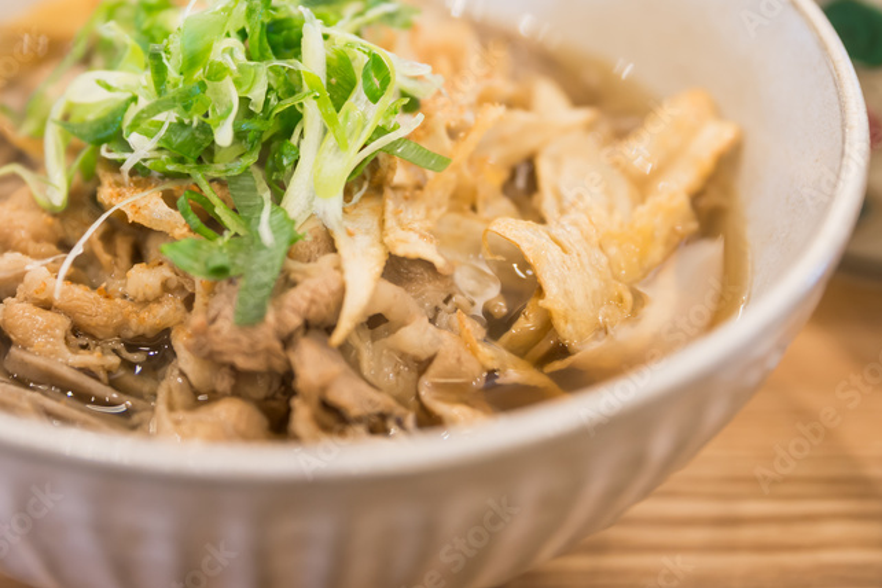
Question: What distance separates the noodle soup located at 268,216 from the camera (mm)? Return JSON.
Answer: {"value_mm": 217}

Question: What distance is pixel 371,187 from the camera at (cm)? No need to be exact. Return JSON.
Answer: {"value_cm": 23}

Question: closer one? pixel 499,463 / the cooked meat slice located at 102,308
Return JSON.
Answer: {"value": "pixel 499,463"}

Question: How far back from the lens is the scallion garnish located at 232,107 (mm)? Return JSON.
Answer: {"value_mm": 227}

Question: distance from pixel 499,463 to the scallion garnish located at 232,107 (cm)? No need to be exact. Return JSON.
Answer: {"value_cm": 9}

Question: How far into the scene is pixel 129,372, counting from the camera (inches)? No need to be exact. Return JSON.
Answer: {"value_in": 9}

